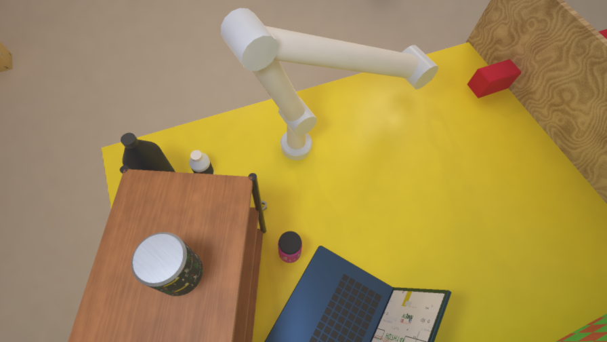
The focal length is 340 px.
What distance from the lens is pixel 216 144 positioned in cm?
106.7

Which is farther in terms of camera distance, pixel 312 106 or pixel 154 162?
pixel 312 106

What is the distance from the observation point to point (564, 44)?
1.000m

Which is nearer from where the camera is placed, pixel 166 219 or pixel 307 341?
pixel 166 219

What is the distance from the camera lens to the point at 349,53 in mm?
708

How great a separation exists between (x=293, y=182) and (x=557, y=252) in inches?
30.76

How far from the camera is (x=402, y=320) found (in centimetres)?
76.1

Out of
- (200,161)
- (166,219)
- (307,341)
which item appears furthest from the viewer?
(200,161)

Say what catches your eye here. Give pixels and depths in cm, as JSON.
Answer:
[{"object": "bottle", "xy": [200, 163], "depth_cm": 92.7}, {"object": "jar", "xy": [290, 247], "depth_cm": 82.4}, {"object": "can", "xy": [166, 264], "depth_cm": 45.3}]

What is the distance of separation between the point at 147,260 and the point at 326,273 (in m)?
0.535

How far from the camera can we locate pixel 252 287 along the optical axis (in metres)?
0.861

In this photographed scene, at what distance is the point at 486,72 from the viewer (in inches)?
45.33

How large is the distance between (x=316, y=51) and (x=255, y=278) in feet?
1.886

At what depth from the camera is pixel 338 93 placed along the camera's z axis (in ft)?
3.885

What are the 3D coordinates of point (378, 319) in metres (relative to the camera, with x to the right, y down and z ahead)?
(0.188, 0.373, 0.843)

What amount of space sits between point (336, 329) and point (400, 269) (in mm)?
237

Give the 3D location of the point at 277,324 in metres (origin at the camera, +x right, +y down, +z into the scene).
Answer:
(-0.064, 0.377, 0.828)

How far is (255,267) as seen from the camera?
884 millimetres
